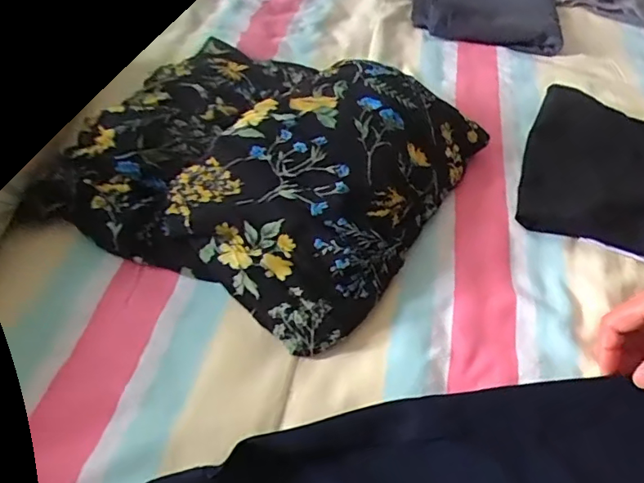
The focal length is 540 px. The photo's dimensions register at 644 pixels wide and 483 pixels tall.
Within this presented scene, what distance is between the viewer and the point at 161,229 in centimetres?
48.4

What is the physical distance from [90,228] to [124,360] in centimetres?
13.5

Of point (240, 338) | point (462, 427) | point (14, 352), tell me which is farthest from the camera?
point (14, 352)

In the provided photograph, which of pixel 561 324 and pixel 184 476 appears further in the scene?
pixel 561 324

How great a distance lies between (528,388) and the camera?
0.397 metres

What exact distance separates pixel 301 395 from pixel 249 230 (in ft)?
0.452

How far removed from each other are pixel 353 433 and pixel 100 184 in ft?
1.043

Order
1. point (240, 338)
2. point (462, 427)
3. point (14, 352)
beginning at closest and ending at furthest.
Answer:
point (462, 427)
point (240, 338)
point (14, 352)

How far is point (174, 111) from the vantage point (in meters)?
0.539

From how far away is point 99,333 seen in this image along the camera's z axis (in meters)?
0.406

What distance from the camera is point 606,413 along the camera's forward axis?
0.382 meters

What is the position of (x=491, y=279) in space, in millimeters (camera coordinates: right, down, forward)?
(148, 33, 465)

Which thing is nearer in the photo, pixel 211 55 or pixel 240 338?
pixel 240 338

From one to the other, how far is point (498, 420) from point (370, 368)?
0.322 feet

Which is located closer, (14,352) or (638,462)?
(638,462)

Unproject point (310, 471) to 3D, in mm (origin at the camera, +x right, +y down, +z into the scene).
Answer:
(-8, 147, 343)

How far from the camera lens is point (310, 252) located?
43.1 cm

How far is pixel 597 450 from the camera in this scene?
0.360 m

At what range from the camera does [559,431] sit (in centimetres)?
37.2

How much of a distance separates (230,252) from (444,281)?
0.188m

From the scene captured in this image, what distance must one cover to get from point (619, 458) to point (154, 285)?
1.185 feet

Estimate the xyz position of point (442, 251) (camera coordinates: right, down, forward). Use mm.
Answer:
(109, 9, 484)

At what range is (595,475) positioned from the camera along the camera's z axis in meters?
0.348
